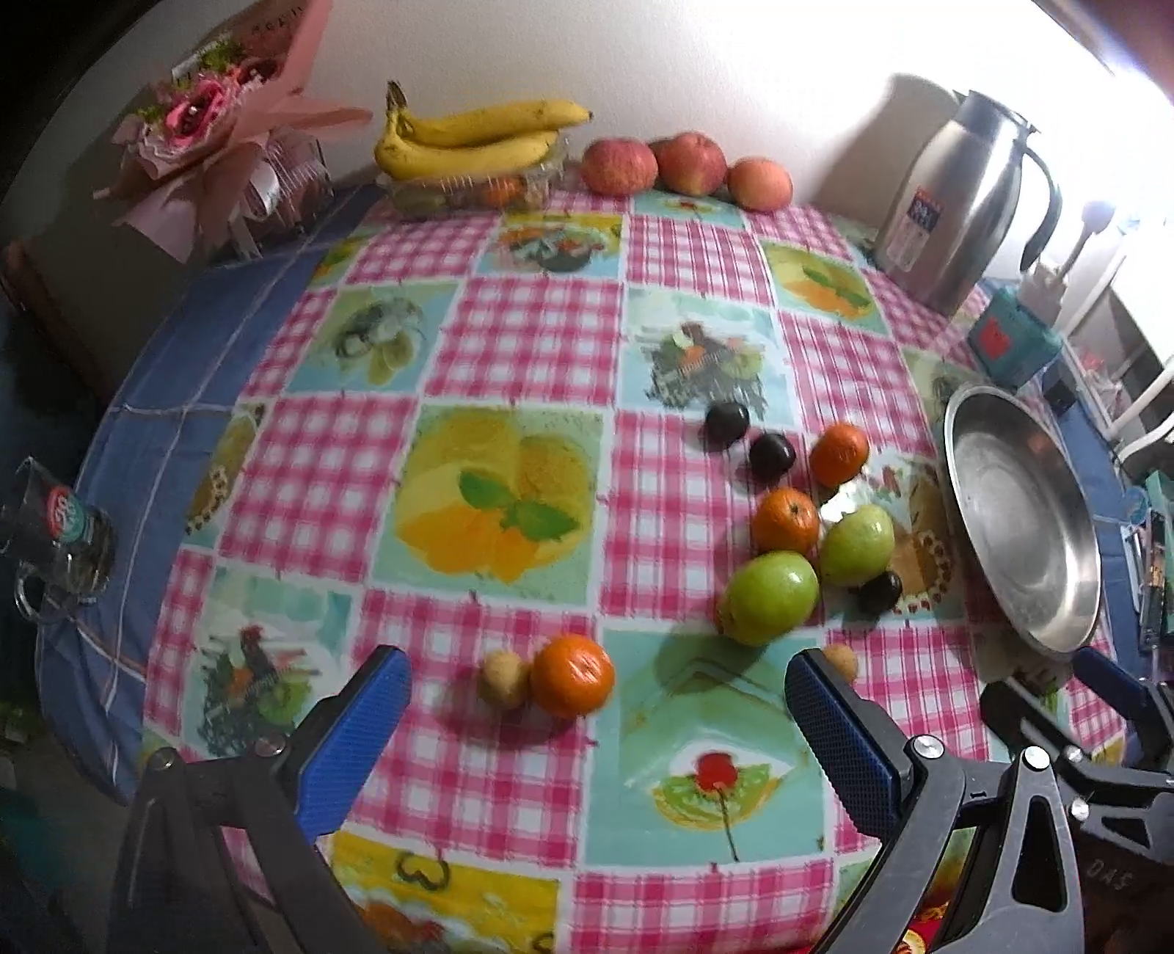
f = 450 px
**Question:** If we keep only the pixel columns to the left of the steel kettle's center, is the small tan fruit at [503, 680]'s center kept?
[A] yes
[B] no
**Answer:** A

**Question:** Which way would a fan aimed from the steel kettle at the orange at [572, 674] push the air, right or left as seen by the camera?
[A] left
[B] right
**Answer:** A

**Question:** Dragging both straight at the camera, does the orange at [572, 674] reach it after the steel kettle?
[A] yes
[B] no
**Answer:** B

